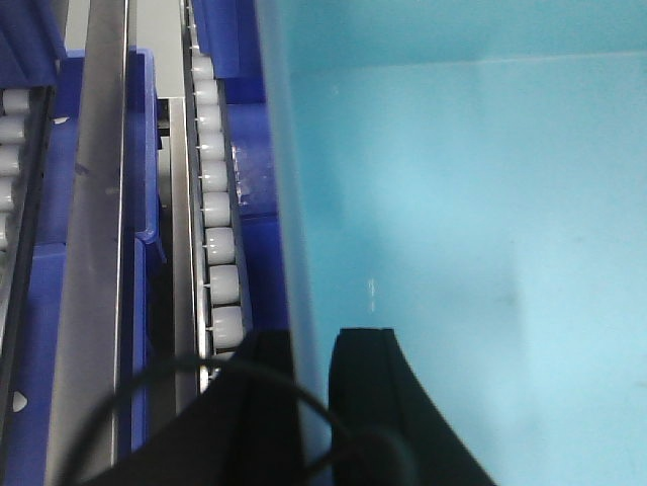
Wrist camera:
[request] If you stretched a string from the pale light-blue bin at <485, 253> straight to the spot at pixel <203, 107>, how long would it be?
[1] 28.8in
[2] 13.1in
[reply] [2] 13.1in
[request] Which object, the pale light-blue bin at <485, 253> or the spot at pixel <410, 463>, has more distance to the camera?
[1] the spot at pixel <410, 463>
[2] the pale light-blue bin at <485, 253>
[reply] [2] the pale light-blue bin at <485, 253>
[request] What's the spatial distance between the spot at pixel <199, 116> and the spot at pixel <402, 208>?
[1] 6.1in
[2] 11.8in
[reply] [2] 11.8in
[request] Need the closer of the spot at pixel <203, 107> and the spot at pixel <610, 105> to the camera.
[1] the spot at pixel <610, 105>
[2] the spot at pixel <203, 107>
[reply] [1] the spot at pixel <610, 105>
[request] In this picture, how far from the camera is the spot at pixel <402, 208>?
[1] 8.5in
[2] 4.1in
[reply] [1] 8.5in
[request] which is nearer, the spot at pixel <199, 116> or the spot at pixel <460, 205>
[1] the spot at pixel <460, 205>
[2] the spot at pixel <199, 116>
[reply] [1] the spot at pixel <460, 205>
